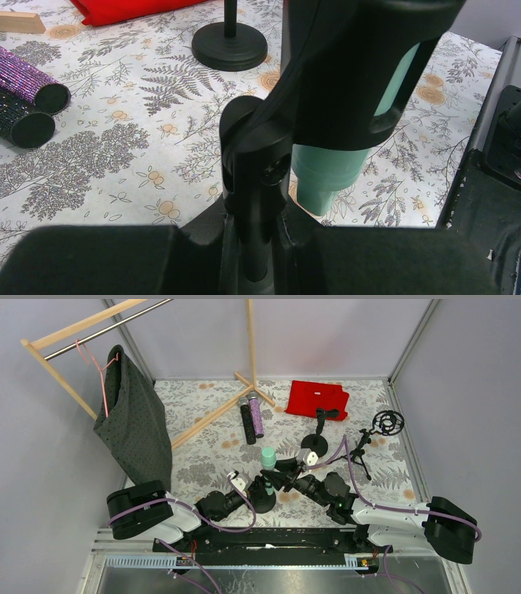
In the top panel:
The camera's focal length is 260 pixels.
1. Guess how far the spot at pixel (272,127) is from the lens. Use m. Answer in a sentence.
In camera coordinates, the spot at pixel (272,127) has a depth of 0.075 m.
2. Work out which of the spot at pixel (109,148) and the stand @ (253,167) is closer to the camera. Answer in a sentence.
From the camera's viewpoint, the closer of the spot at pixel (109,148) and the stand @ (253,167) is the stand @ (253,167).
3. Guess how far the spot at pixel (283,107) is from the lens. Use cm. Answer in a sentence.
Looking through the camera, the spot at pixel (283,107) is about 7.5 cm away.
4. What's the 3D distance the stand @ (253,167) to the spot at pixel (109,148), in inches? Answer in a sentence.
The Euclidean distance from the stand @ (253,167) to the spot at pixel (109,148) measures 9.4 in.
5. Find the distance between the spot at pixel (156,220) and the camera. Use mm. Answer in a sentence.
The distance between the lens and the spot at pixel (156,220) is 223 mm.
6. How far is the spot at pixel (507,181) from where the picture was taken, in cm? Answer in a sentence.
From the lens, the spot at pixel (507,181) is about 27.8 cm away.
